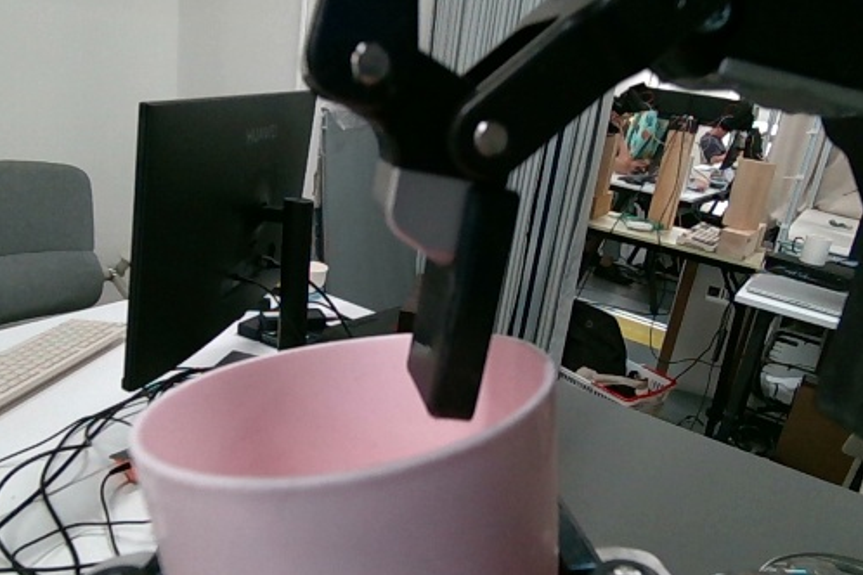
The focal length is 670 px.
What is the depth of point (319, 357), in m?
0.138
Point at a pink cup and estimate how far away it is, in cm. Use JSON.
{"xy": [354, 541], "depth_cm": 8.2}
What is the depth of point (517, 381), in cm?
12.4
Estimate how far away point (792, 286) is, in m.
2.198
